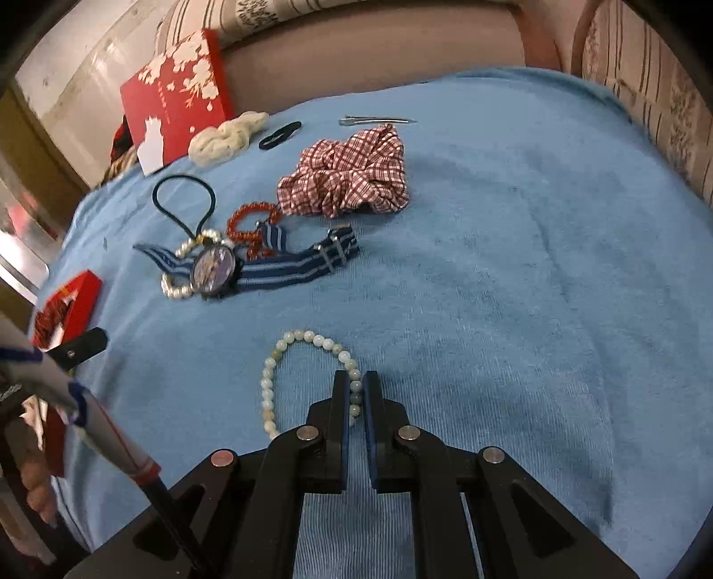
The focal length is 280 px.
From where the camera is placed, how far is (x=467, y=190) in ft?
0.540

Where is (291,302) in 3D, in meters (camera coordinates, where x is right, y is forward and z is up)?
(-0.036, 0.157, 0.002)

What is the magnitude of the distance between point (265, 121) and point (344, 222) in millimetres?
267

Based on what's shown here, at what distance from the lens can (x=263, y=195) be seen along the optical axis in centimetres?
21.5

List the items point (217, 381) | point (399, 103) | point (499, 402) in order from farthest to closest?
point (399, 103) > point (217, 381) > point (499, 402)

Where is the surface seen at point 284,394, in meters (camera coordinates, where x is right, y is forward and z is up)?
(-0.034, 0.129, -0.044)

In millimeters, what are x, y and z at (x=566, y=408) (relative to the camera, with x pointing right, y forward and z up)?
(94, 87, -45)

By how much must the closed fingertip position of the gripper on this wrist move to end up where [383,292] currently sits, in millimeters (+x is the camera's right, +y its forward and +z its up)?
(16, 16, 44)

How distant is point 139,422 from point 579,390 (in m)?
0.263

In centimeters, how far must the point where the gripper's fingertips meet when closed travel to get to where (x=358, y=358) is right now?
1.2

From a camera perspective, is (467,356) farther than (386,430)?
Yes

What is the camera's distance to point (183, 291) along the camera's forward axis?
0.604 ft

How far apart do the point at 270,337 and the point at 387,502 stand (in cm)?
10.5

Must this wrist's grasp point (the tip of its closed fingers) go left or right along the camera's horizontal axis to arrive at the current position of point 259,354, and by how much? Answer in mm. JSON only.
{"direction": "left", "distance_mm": 53}

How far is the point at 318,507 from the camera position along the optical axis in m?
0.096

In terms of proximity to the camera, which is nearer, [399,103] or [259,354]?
[259,354]

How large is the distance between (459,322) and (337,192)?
108mm

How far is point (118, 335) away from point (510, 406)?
0.988ft

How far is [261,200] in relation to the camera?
0.696 ft

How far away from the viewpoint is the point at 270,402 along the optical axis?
0.127 metres

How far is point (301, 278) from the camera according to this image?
0.160 m

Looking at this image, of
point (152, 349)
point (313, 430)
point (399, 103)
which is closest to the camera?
point (313, 430)

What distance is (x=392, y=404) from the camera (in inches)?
3.69

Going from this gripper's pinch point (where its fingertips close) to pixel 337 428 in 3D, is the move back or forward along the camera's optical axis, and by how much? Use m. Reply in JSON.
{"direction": "back", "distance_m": 0.049}

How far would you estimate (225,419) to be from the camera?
128 millimetres

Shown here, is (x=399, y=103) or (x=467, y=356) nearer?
(x=467, y=356)

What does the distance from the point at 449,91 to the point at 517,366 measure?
14.59 inches
